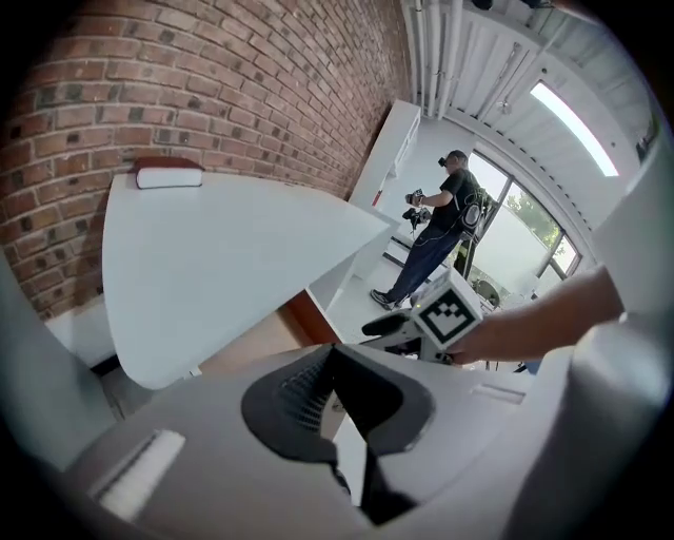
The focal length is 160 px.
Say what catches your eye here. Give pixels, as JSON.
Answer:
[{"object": "red book", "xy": [170, 174]}, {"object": "person", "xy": [437, 227]}]

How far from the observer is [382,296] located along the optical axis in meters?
1.715

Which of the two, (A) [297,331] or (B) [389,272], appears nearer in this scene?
(A) [297,331]

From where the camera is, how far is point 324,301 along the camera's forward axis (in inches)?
42.84

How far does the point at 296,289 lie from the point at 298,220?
0.240 meters

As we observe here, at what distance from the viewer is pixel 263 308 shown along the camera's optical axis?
140 mm

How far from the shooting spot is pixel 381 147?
1.342 metres

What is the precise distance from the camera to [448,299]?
0.160 metres

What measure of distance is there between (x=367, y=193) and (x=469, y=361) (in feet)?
5.483

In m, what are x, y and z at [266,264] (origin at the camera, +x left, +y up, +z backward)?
(0.087, 0.004, -0.194)

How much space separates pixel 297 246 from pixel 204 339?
19.7 cm

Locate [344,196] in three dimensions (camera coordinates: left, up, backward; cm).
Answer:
(-10.8, 79.5, -168.7)

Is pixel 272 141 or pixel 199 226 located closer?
pixel 199 226

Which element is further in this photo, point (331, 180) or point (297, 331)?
point (331, 180)

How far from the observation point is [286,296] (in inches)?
6.52

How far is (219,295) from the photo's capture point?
127mm

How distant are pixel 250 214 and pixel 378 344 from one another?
1.092 feet

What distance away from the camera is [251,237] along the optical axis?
0.226 meters
